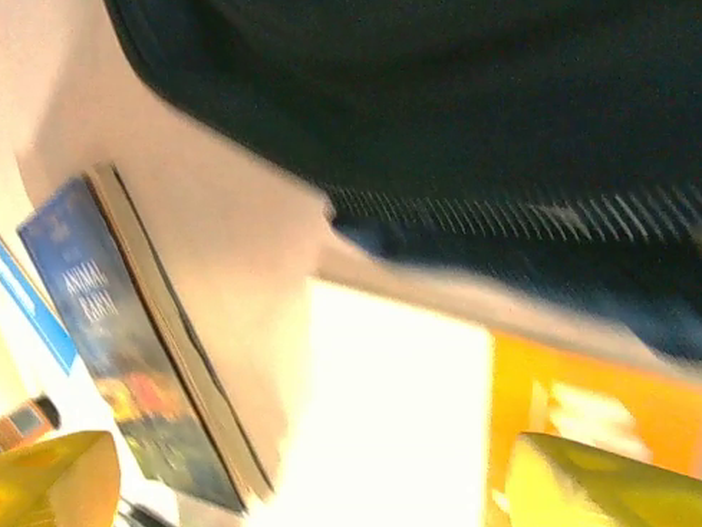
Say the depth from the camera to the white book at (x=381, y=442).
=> Around 246 millimeters.
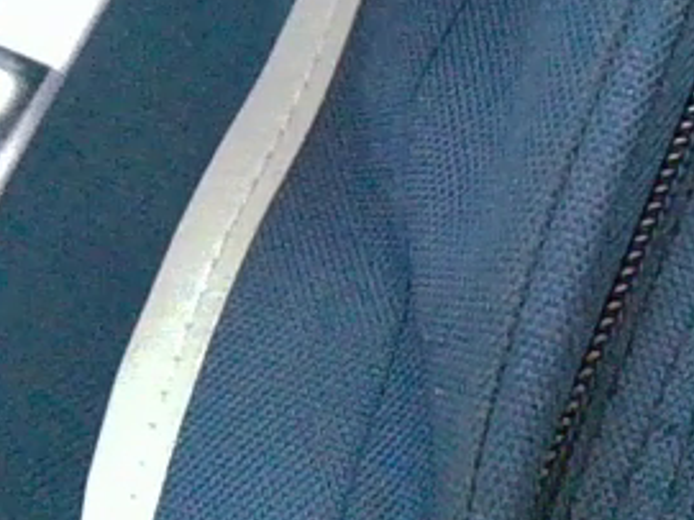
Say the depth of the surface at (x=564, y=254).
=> Around 84 millimeters.
